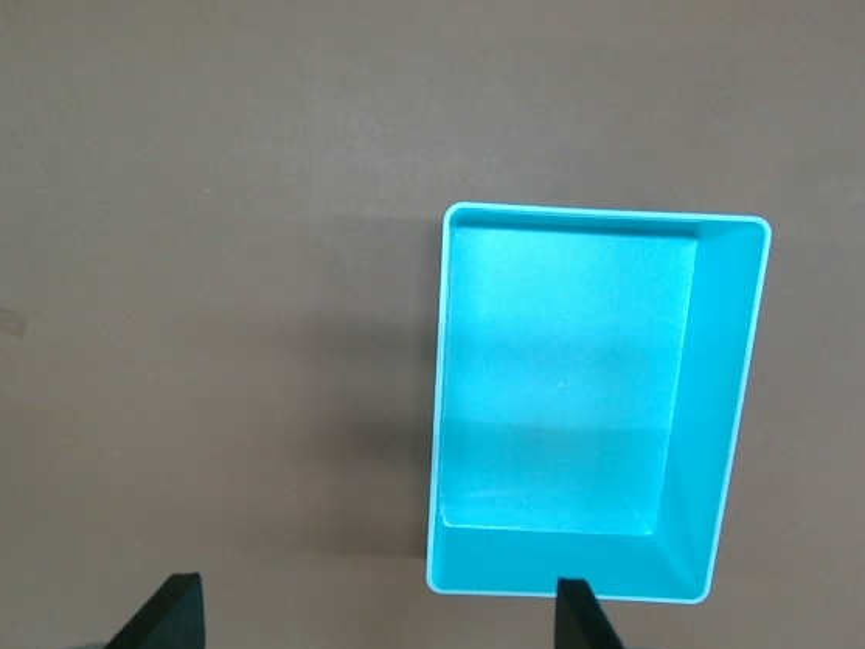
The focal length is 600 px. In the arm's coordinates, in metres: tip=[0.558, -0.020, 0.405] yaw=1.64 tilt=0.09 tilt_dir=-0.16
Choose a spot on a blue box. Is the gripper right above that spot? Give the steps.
Blue box: pixel (598, 326)
Going straight down, the gripper lands at: (417, 352)
Error right in the picture ~ 0.168 m
Error up in the picture ~ 0.022 m
Picture right, in the arm's axes = (cos(yaw), sin(yaw)) = (cos(1.64), sin(1.64)) = (-0.069, 0.998)
Picture up, in the arm's axes = (-sin(yaw), cos(yaw)) = (-0.998, -0.069)
Move = error right * picture right + error up * picture up = 0.168 * (-0.069, 0.998) + 0.022 * (-0.998, -0.069) = (-0.034, 0.166) m
New position = tip + move = (0.558, -0.020) + (-0.034, 0.166) = (0.524, 0.146) m
Distance to move = sqrt((-0.034)**2 + 0.166**2) = 0.169 m
Lined up (within 0.02 m)? 0.169 >= 0.02, so no
